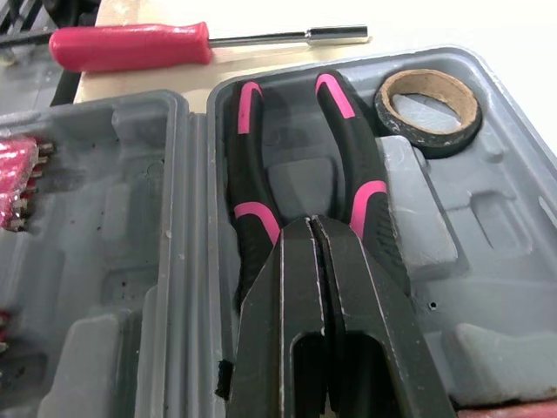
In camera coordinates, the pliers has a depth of five inches.
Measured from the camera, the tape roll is five inches away.
